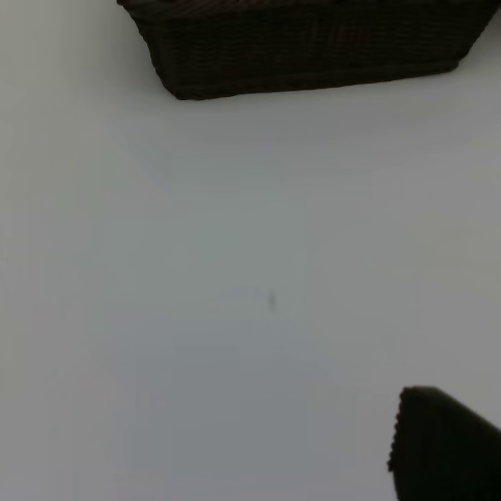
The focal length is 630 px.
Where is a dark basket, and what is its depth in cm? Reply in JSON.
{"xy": [308, 47], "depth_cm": 46.5}
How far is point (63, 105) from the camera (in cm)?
51.2
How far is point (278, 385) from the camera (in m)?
0.37
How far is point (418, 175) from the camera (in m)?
0.45
